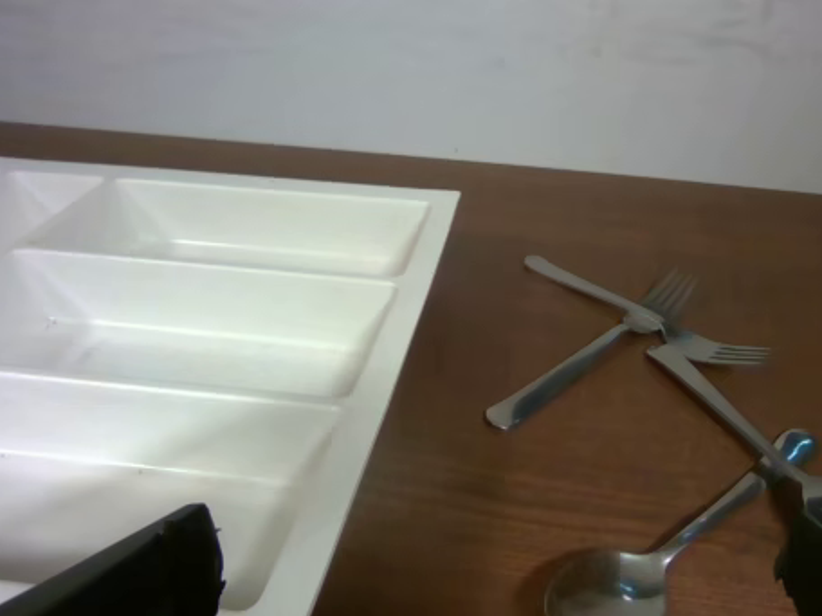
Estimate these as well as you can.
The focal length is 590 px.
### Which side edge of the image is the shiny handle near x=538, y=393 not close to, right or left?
left

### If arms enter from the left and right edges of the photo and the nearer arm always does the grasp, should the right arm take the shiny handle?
yes

